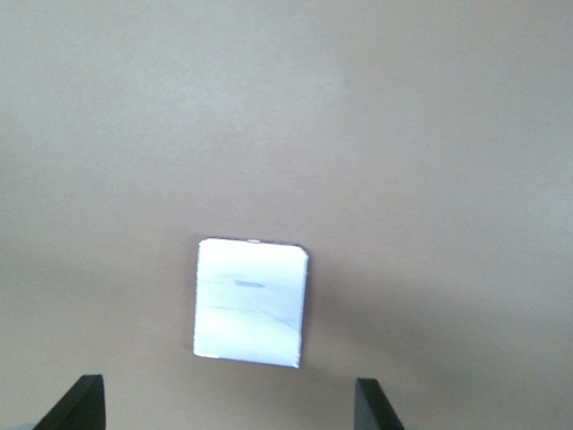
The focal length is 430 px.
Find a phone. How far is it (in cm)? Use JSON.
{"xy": [249, 300], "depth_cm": 29.1}
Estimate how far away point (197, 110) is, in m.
0.296
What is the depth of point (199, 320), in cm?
29.4
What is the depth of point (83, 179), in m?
0.307
